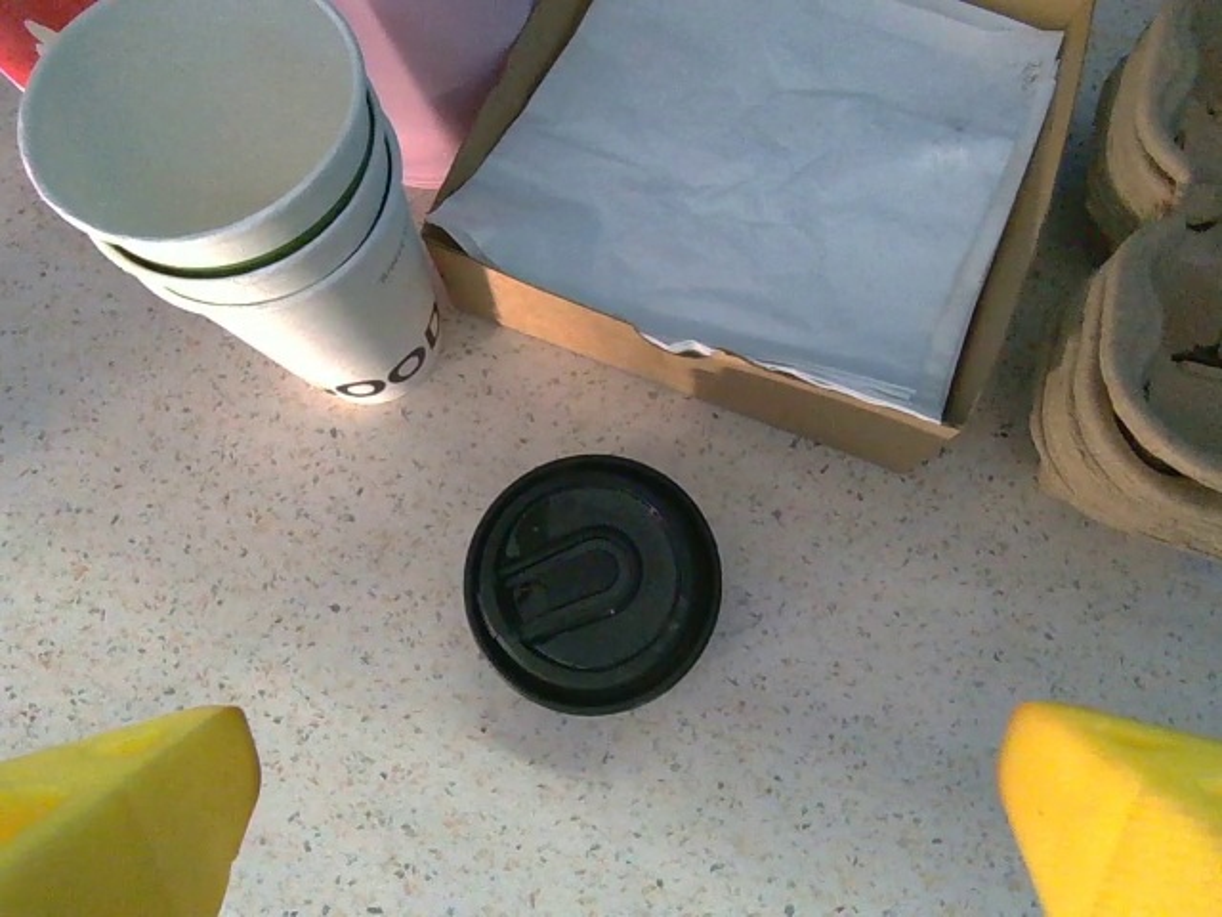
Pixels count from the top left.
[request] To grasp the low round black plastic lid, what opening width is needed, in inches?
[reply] About 3.4in
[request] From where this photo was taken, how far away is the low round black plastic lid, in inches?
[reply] About 9.8in
